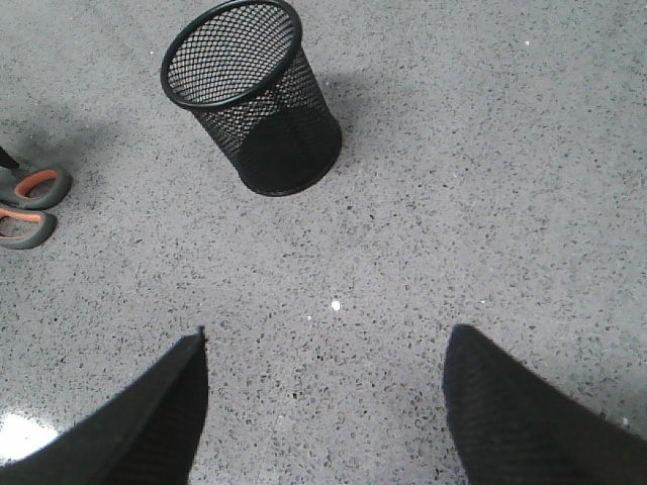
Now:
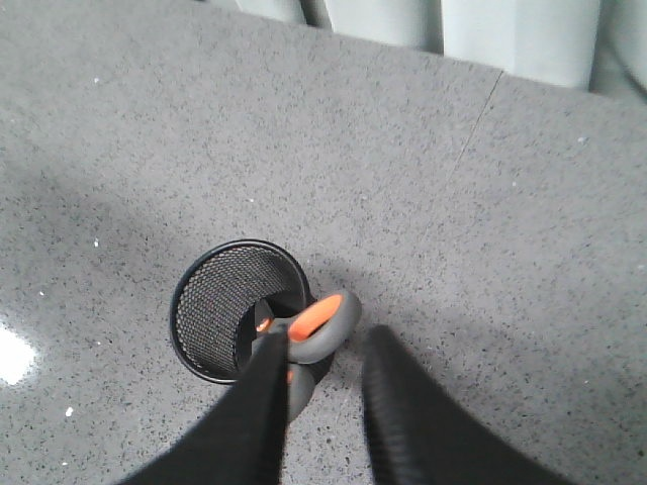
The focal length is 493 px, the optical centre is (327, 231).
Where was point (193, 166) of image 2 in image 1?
hidden
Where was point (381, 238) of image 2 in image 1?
[367, 42]
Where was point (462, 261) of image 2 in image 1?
[450, 34]
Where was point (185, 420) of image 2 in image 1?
[199, 236]
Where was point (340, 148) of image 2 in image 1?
out of view
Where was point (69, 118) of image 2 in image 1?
[49, 47]
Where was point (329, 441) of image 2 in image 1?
[349, 208]
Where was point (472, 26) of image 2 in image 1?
out of view
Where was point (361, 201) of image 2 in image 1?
[341, 22]
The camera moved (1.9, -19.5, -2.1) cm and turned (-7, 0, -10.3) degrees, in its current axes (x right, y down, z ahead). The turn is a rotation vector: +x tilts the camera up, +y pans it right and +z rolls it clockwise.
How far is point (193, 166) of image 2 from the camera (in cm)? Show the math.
In image 1: hidden, so can't triangulate
Estimated depth ≈ 46.9 cm
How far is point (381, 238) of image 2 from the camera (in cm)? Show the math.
In image 1: (367, 42)
Lens distortion: small
With the camera's turn undone = (367, 42) rotated by (7, 0, 10.3) degrees = (410, -19)
Shift in y = -19 - 238 = -257 px
Pixels from centre = -19 - 231 = -250 px
Depth = (focal length * move down - pixels from centre * move ahead) / shift = (493 * (-19.5) - (-250) * (-2.1)) / (-257) = (-9613.5 - 525) / (-257) = -10138.5 / (-257) = 39.4 cm
